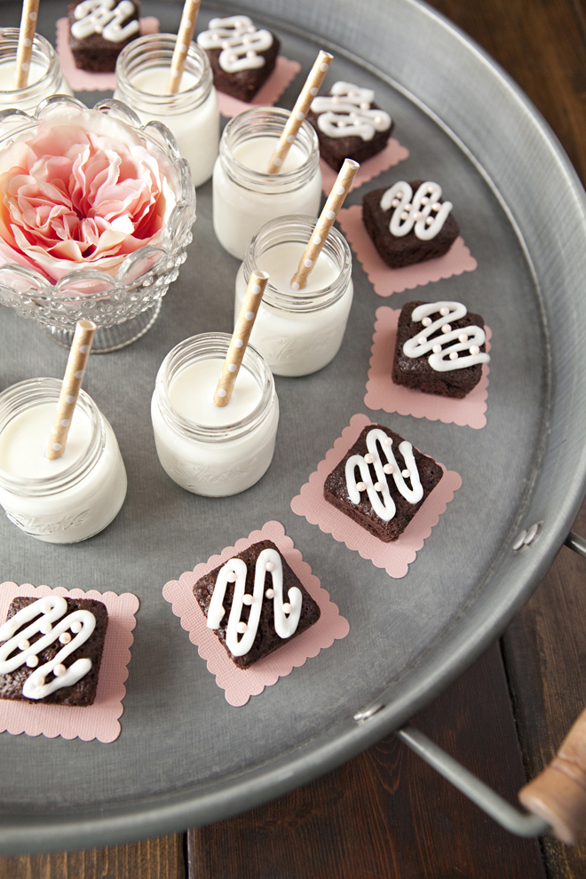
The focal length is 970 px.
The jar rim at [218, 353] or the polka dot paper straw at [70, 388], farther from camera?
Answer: the jar rim
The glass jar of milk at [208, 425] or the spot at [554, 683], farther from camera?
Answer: the spot at [554, 683]
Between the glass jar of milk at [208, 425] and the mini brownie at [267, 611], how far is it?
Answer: 9.0 centimeters
